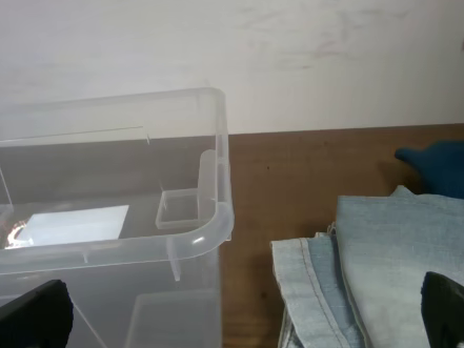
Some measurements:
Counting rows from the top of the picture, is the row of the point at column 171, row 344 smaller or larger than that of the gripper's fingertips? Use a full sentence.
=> The row number is larger for the point at column 171, row 344.
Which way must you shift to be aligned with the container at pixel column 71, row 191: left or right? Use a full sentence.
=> Relative to my fingers, the container at pixel column 71, row 191 is on my left.
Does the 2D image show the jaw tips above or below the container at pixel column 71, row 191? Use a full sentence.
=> In the 2D image, the jaw tips are below the container at pixel column 71, row 191.
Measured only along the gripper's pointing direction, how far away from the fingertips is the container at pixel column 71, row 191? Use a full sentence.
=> The gripper's remaining advance to be level with the container at pixel column 71, row 191 is 339 mm.
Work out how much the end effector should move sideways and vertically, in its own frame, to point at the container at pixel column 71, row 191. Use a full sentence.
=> Aligning the claw with the container at pixel column 71, row 191 in the gripper's frame takes 223 mm left and 145 mm down.
